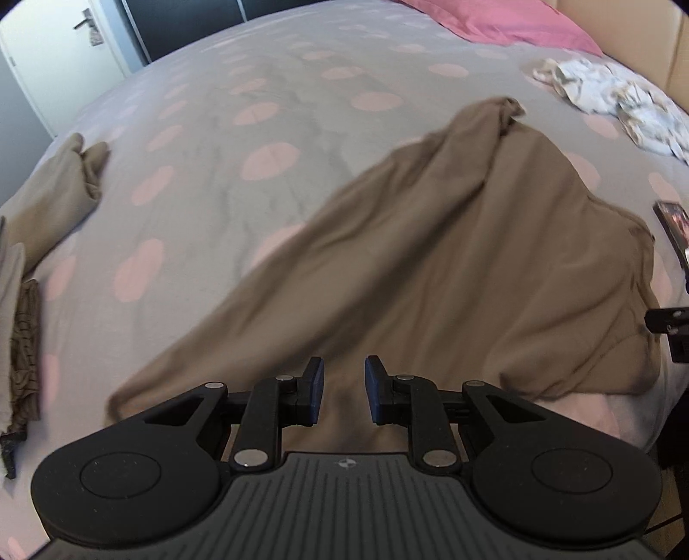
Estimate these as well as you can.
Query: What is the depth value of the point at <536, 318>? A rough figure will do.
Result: Around 0.19 m.
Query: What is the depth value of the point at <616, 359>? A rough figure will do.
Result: Around 0.17 m.
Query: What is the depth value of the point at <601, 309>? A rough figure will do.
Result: Around 0.18 m.
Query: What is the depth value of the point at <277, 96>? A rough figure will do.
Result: Around 0.45 m.
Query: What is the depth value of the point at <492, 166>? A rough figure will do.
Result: Around 0.26 m.
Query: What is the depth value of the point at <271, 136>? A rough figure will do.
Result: Around 0.37 m.
